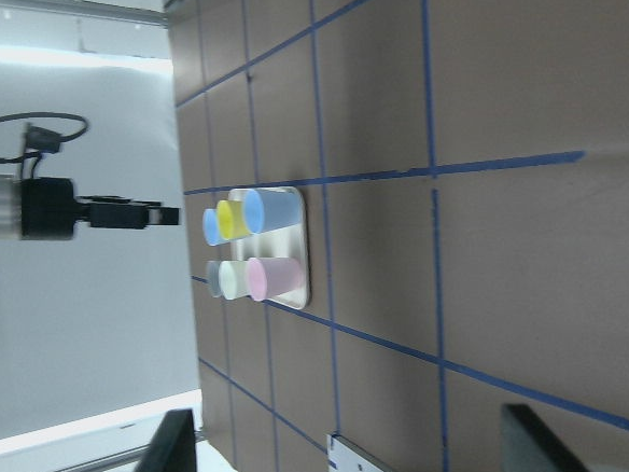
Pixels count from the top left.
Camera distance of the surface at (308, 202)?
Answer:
85.5 centimeters.
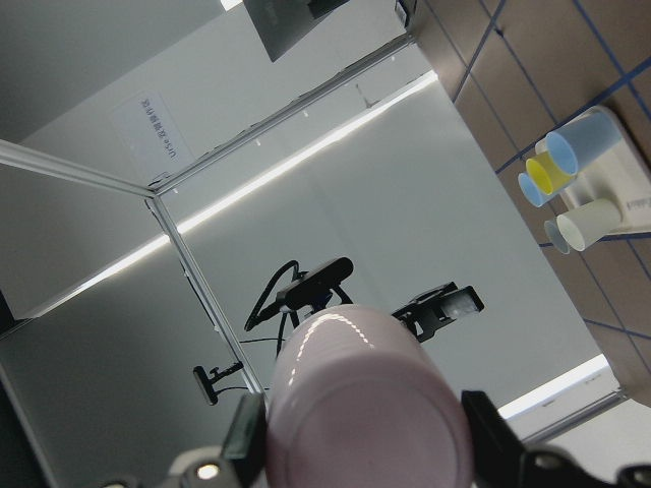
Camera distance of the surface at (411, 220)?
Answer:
257.9 centimeters.
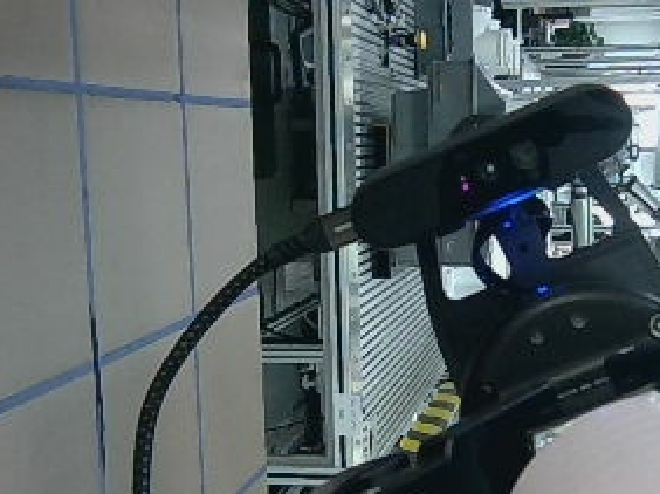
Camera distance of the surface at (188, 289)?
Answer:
119.6 centimeters.
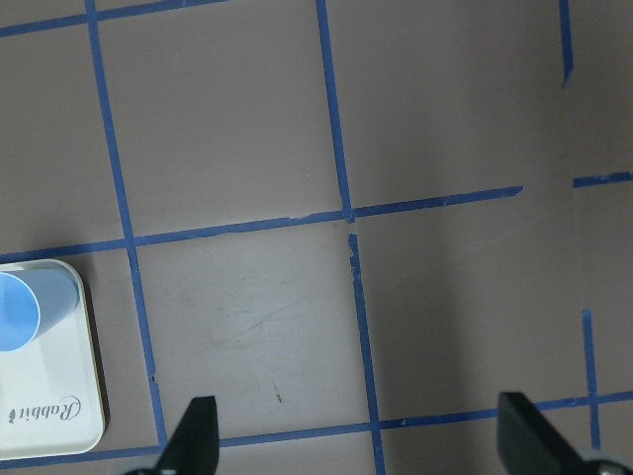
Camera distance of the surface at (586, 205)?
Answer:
48.3 centimeters.
